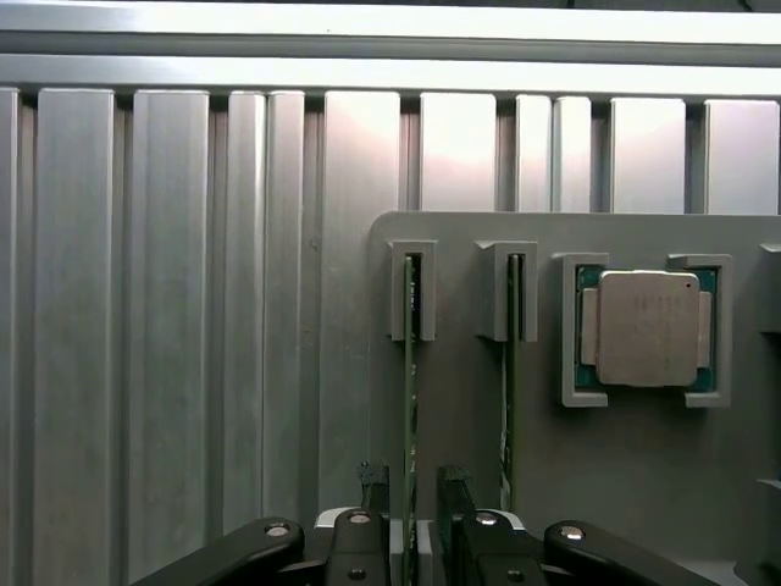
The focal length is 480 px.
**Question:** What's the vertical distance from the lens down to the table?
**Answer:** around 19.8 centimeters

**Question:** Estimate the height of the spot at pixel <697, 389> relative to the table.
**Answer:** around 1.7 centimeters

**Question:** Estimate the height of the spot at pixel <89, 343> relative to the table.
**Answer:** around 0.0 centimeters

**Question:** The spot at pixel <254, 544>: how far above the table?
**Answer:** around 11.1 centimeters

